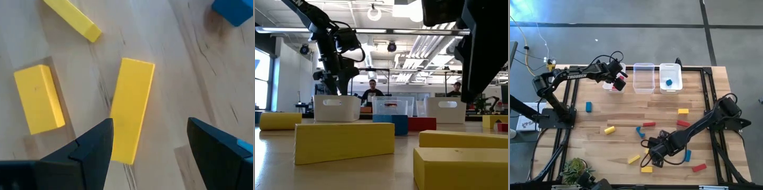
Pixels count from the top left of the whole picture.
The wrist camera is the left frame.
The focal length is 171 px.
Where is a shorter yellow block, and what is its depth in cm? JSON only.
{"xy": [39, 99], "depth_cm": 15.5}
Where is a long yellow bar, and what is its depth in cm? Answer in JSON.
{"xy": [131, 109], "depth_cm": 14.6}
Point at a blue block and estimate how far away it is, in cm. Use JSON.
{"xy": [237, 9], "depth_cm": 12.8}
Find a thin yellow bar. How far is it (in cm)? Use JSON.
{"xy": [70, 18], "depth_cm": 14.1}
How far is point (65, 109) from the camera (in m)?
0.167
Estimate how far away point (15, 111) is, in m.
0.173
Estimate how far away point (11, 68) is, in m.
0.172
